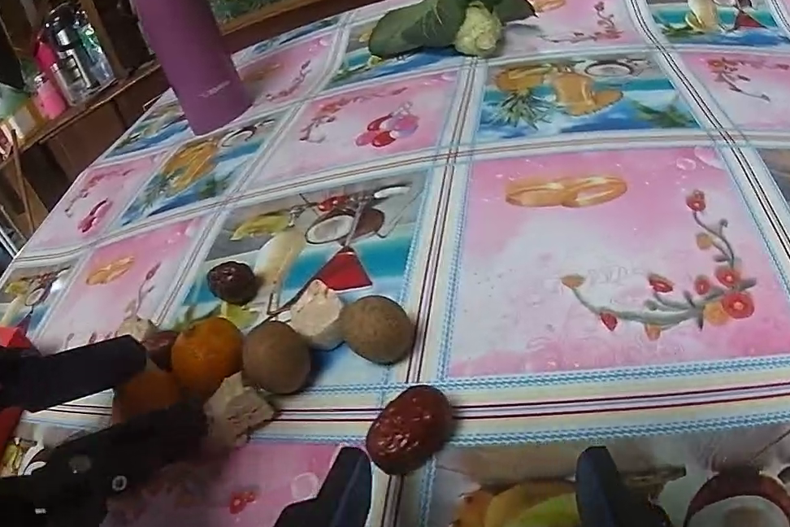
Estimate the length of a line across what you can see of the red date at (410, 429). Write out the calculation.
Real size ~ 2.0 cm
Edge pixels: (386, 405), (435, 455)
Size in the image = sqrt((435 - 386)**2 + (455 - 405)**2) = 70 px
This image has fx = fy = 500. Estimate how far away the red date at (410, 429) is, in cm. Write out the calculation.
Depth = focal length * real size / size in the image = 500 * 2.0 / 70 = 14.3 cm
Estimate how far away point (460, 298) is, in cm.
18.6
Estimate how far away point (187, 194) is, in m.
0.310
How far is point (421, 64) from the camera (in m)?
0.369
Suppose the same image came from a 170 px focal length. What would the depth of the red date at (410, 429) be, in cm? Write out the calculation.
Depth = focal length * real size / size in the image = 170 * 2.0 / 70 = 4.9 cm
